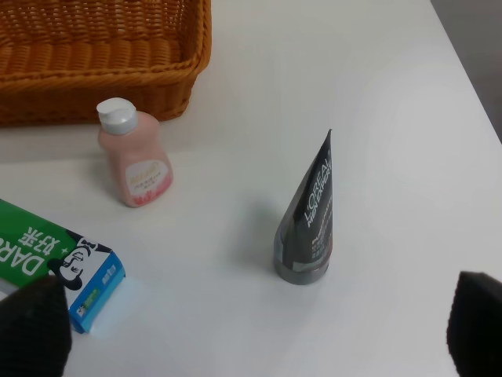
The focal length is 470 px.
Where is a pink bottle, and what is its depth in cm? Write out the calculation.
Position in the image: (142, 170)
Edges: (109, 159), (158, 139)
Size in pixels = sqrt((158 - 109)^2 + (159 - 139)^2) = 53 px
Physical size ≈ 4.4 cm
Distance = focal length * physical size / size in pixels = 470 * 4.4 / 53 = 39.0 cm
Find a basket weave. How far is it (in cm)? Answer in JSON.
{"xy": [74, 54], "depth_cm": 55.9}
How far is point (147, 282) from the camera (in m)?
0.402
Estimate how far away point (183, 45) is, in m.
0.547
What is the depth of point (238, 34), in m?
0.601
